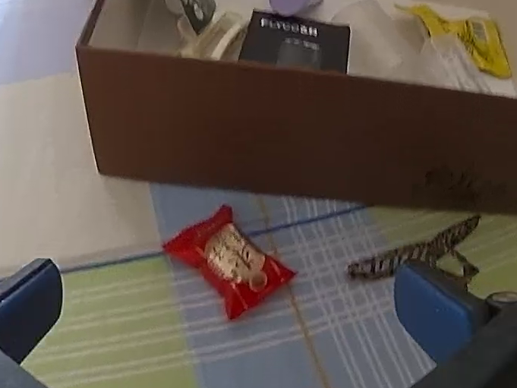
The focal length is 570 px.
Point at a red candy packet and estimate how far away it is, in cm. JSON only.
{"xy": [242, 273], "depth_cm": 32.9}
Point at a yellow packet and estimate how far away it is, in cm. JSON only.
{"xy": [478, 33], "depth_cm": 50.4}
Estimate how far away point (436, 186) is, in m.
0.363
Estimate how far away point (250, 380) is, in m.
0.306
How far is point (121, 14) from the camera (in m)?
0.388
